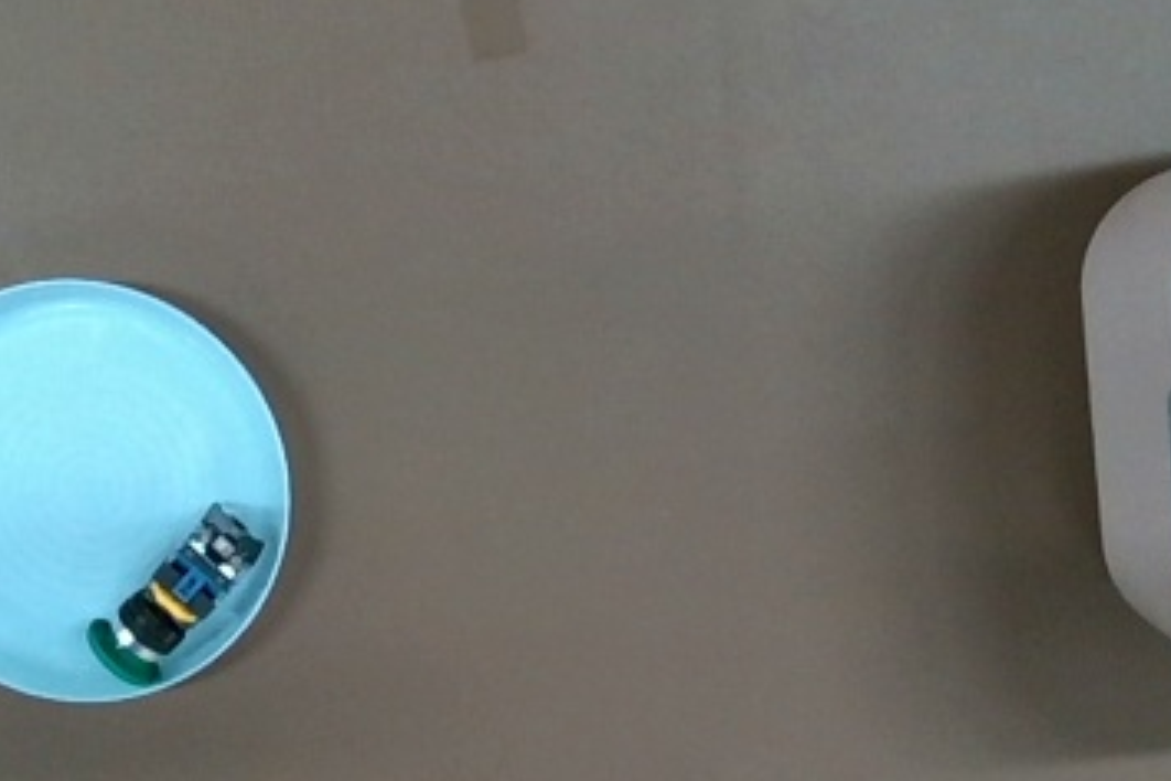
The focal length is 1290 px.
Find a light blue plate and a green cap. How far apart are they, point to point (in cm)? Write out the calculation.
Light blue plate: pixel (8, 468), depth ~ 56.5 cm
Green cap: pixel (173, 594), depth ~ 53.5 cm
Gap across the image ~ 9.5 cm
Depth gap = 56.5 - 53.5 = 3.0 cm
Straight-line distance = sqrt(gap across the image**2 + depth gap**2) = sqrt(9.5**2 + 3.0**2) = 10.0 cm
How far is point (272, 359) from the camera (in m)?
0.556
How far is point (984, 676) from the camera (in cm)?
56.0
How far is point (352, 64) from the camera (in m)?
0.537
